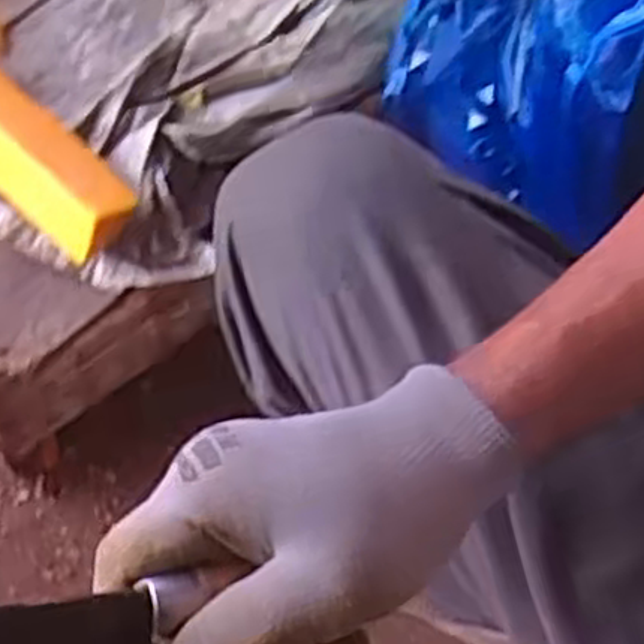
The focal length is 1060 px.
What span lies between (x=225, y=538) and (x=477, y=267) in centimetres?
19.5

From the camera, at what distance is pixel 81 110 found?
0.654 meters

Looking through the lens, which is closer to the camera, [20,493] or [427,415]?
[427,415]

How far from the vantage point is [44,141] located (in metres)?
0.625

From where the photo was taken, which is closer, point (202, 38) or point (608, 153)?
point (608, 153)

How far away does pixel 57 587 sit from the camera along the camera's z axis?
0.863 metres

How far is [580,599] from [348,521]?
159 mm

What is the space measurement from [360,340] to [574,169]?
6.61 inches

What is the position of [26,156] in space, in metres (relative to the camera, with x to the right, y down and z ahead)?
(-0.166, -0.091, 0.614)

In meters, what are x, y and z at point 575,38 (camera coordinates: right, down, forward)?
(0.125, -0.137, 0.544)

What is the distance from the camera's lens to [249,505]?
31.4 centimetres

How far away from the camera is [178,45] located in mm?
674

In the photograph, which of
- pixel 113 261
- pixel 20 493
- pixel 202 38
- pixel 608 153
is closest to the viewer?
pixel 608 153

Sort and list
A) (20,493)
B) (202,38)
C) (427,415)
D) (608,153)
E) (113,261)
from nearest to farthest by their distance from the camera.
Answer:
1. (427,415)
2. (608,153)
3. (113,261)
4. (202,38)
5. (20,493)

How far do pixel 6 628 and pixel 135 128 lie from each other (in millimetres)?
413

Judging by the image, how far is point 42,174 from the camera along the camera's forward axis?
0.610m

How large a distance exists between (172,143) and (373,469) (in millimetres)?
369

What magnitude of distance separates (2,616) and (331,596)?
0.307 ft

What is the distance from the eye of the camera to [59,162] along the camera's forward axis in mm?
616

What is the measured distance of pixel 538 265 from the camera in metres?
0.470

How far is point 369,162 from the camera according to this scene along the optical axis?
1.603 feet

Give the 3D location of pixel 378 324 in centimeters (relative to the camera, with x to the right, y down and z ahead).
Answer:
(2.4, 0.2, 45.7)
